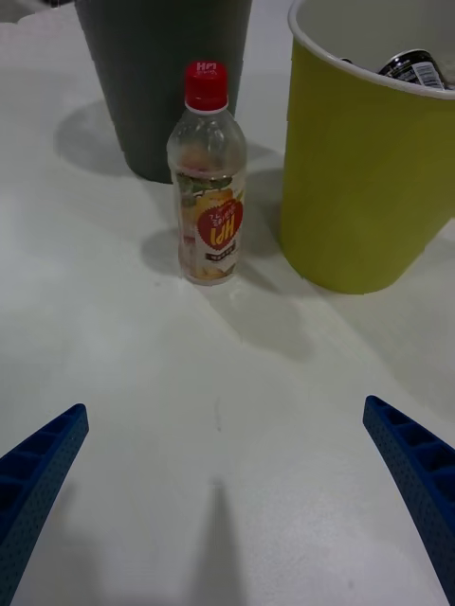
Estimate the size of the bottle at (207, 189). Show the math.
Physical size ≈ 20.4 cm
Edges: (207, 62), (207, 283)
Size in the image = 283 - 62 = 221 px
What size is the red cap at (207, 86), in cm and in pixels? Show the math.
Physical size ≈ 2.9 cm
Edges: (186, 86), (227, 86)
Size in the image = 227 - 186 = 41 px
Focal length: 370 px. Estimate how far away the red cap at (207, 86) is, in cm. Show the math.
Depth = focal length × physical size / size in the image = 370 × 2.9 / 41 = 26.2 cm
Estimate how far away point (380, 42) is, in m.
0.347
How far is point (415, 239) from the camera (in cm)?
33.0
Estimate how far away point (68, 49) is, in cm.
73.0
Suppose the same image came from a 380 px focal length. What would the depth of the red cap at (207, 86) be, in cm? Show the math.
Depth = focal length × physical size / size in the image = 380 × 2.9 / 41 = 26.9 cm
